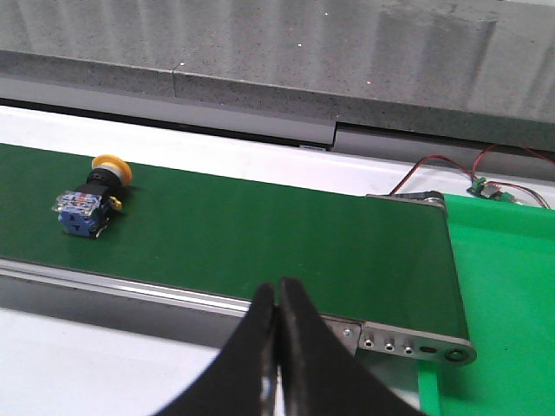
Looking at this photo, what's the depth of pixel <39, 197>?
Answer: Roughly 40.7 centimetres
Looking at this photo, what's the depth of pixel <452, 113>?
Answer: Roughly 53.6 centimetres
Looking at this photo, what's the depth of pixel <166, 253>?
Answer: Roughly 35.9 centimetres
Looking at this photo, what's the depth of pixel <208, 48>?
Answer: Roughly 65.0 centimetres
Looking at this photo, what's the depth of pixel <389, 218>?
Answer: Roughly 40.5 centimetres
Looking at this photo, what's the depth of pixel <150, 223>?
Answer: Roughly 38.7 centimetres
